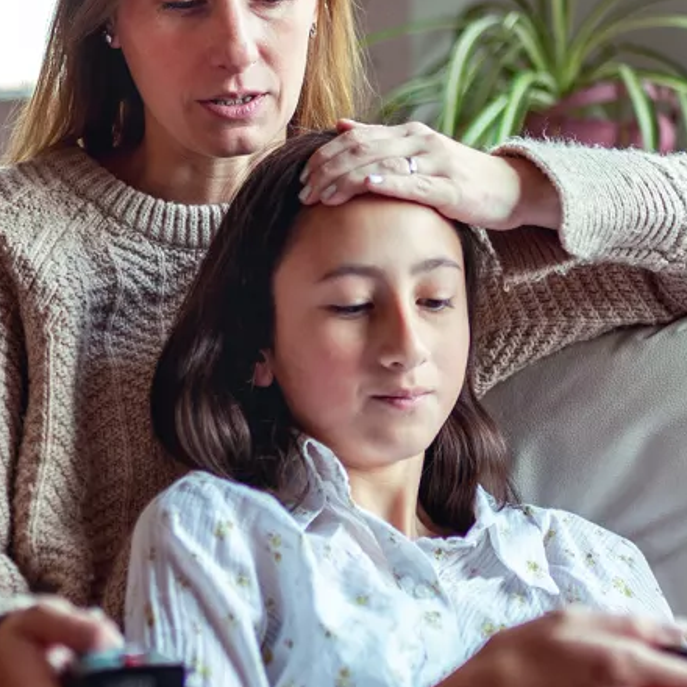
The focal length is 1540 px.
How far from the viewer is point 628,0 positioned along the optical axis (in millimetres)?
2656

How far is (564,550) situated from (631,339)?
0.25m

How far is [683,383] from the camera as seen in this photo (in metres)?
1.37

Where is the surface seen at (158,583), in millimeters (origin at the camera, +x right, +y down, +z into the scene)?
(-126, 163, 1048)

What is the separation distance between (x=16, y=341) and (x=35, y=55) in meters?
2.43

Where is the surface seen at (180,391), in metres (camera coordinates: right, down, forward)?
(-0.13, 0.04, 1.23)

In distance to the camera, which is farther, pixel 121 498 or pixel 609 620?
pixel 121 498

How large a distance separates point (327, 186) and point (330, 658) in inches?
13.8

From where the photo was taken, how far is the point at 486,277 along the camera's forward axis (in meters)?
1.37

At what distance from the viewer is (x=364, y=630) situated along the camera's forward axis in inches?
43.1

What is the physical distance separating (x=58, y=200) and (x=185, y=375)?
239 mm

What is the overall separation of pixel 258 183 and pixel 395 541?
31 cm

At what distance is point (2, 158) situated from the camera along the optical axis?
152 centimetres

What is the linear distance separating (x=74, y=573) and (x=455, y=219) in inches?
16.2

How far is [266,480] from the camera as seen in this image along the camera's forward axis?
4.00 feet

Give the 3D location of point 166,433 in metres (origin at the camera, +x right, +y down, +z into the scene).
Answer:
(-0.14, 0.07, 1.25)

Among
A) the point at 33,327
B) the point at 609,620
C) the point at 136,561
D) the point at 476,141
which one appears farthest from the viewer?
the point at 476,141

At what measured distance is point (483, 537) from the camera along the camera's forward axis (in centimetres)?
124

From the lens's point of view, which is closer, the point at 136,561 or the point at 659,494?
the point at 136,561

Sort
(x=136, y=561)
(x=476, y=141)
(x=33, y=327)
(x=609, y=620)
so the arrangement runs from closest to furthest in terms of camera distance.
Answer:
(x=609, y=620) → (x=136, y=561) → (x=33, y=327) → (x=476, y=141)

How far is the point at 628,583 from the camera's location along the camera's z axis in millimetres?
1259

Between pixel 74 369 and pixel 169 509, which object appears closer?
pixel 169 509

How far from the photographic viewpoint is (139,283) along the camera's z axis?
4.47 feet
